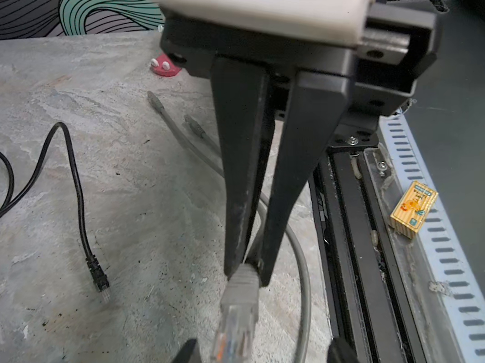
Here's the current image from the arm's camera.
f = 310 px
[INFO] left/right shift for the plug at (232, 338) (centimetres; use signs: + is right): -0.9
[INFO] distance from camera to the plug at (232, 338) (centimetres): 9.5
